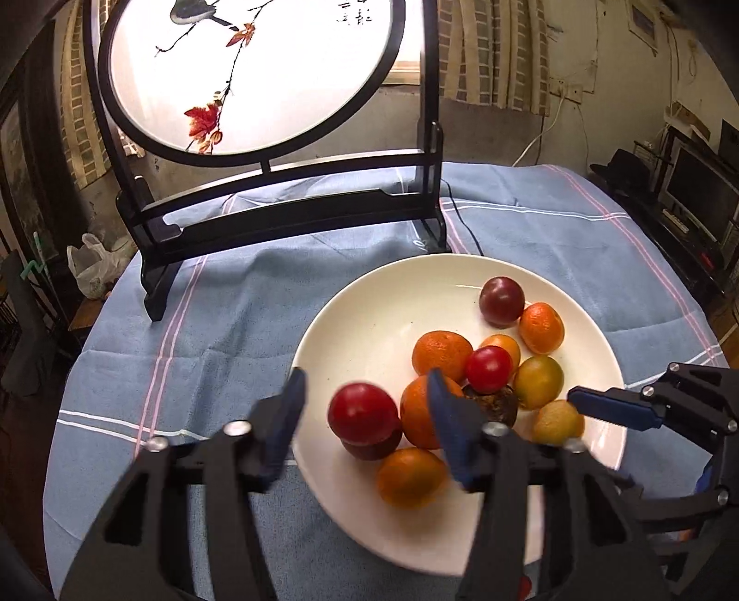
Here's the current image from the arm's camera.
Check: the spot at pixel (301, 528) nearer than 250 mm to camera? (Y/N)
Y
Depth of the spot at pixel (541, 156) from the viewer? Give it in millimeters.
About 831 mm
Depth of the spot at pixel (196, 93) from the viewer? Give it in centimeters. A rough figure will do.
About 17 cm
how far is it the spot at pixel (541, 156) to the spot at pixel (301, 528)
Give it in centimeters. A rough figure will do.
About 123 cm
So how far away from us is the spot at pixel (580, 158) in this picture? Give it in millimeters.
About 825 mm
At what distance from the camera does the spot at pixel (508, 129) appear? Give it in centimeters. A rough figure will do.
About 79 cm
